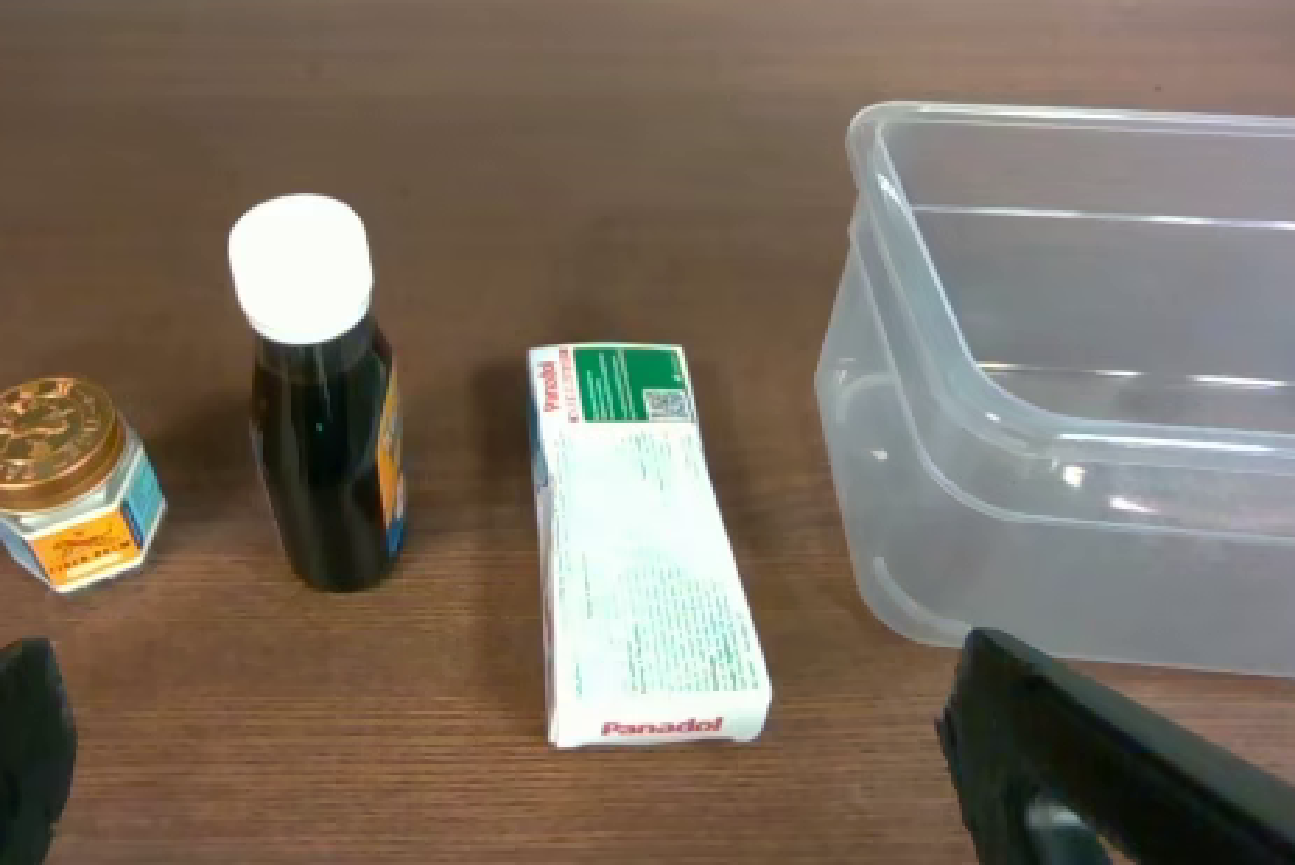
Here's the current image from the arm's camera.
the white cap located at (x=300, y=250) aperture needed ... 1.1 in
the white Panadol box located at (x=655, y=656) est. width ... 1.9 in
straight-line distance the white cap located at (x=300, y=250) to the container located at (x=1114, y=362) ... 11.5 in
farther from lens, the container located at (x=1114, y=362) or the white cap located at (x=300, y=250) ... the container
the small gold-lidded jar located at (x=62, y=485) distance from viewpoint ... 9.0 in
